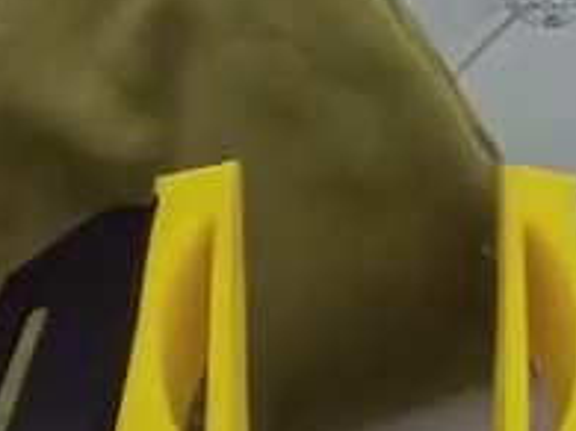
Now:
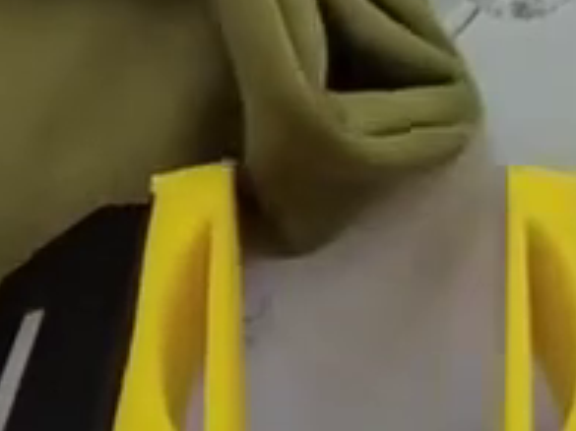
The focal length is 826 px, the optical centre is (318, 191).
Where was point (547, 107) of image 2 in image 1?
out of view
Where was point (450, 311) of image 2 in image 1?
out of view
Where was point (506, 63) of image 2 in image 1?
out of view
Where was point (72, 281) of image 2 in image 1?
on the gripper
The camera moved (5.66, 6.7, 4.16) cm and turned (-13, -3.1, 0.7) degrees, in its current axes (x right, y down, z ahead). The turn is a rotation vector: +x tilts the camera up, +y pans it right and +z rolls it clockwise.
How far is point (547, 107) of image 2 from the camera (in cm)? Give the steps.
Same point in image 1: out of view, so can't triangulate
Depth by eye ~ 17.4 cm
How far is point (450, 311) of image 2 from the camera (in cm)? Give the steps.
Same point in image 1: out of view, so can't triangulate
Depth by eye ~ 18.8 cm
